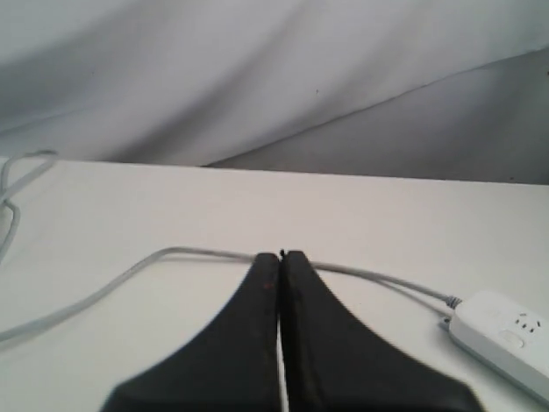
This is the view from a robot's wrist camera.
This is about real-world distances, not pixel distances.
Measure how far point column 548, row 219 and point column 519, row 151 are from each other. Roughly is fine. Reply in plain English.
Answer:
About 45 cm apart.
Are the camera and point column 250, row 103 separated by more than 180 cm? (yes/no)
Answer:
no
As seen in the photo, which lies farther from the camera: point column 301, row 99 or point column 519, row 151? Reply in plain English.
Answer:
The farther one is point column 519, row 151.
Tell me the distance from the viewpoint to point column 376, row 202. Roughly is fine. Reply in plain English.
Answer:
I'd say 62 cm.
how far point column 261, row 361 from point column 250, row 103
Roughly is fine. Reply in plain English.
Answer:
My estimate is 81 cm.
Which lies at the greater depth: point column 548, row 219 or point column 261, row 361? Reply in plain English.
Answer:
It would be point column 548, row 219.
How far does point column 411, row 359 lie from the point of view of this shot? Roughly is fine. Reply in plain English.
Answer:
7 cm.
How far does point column 301, row 99 sit from point column 411, row 359? Roughly is fine. Reply in plain English.
Answer:
83 cm
